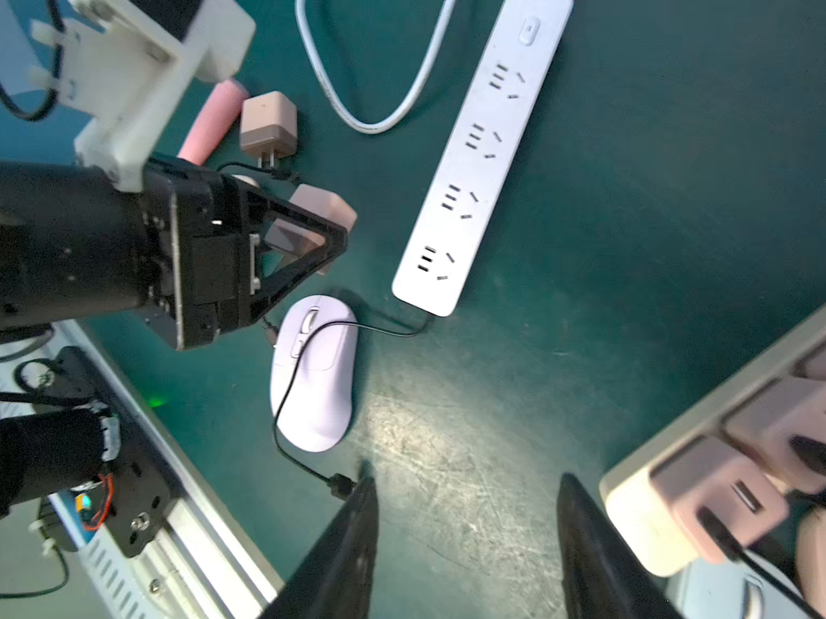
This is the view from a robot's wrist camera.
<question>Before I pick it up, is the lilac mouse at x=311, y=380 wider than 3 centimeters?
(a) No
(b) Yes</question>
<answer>b</answer>
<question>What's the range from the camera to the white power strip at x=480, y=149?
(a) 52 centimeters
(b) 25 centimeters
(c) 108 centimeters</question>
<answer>b</answer>
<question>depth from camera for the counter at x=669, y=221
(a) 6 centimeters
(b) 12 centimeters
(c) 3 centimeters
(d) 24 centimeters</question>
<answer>d</answer>
